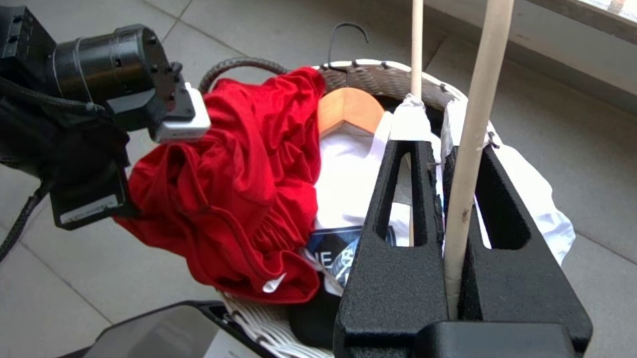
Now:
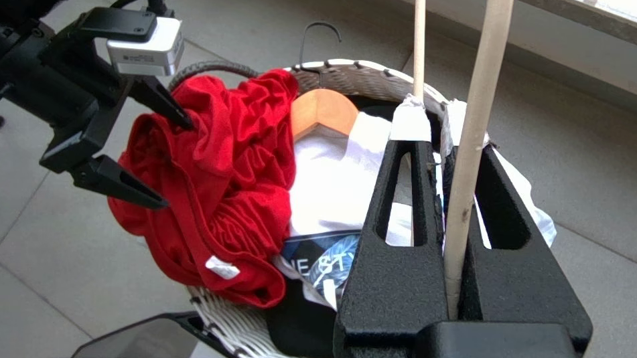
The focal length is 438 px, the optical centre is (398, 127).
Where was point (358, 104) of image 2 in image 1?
[383, 103]
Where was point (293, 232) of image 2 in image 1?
[318, 225]
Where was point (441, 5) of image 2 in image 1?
[467, 11]
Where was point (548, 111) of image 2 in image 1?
[567, 118]
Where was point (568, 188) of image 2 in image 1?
[585, 195]
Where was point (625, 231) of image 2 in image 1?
out of view
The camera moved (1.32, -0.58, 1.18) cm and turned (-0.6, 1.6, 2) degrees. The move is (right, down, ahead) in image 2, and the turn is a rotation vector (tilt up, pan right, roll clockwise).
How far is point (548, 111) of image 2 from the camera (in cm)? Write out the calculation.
Same point in image 1: (567, 118)
Lens distortion: small
Corrected for the turn = (567, 118) rotated by (0.6, -1.6, -2) degrees = (553, 108)
Shift in x = 553 − 548 = 5 px, too small to triangulate
Estimated depth ≈ 77.9 cm
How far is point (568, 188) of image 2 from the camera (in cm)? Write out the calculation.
Same point in image 1: (585, 195)
Lens distortion: small
Corrected for the turn = (585, 195) rotated by (0.6, -1.6, -2) degrees = (573, 183)
Shift in x = 573 − 568 = 5 px, too small to triangulate
Estimated depth ≈ 74.2 cm
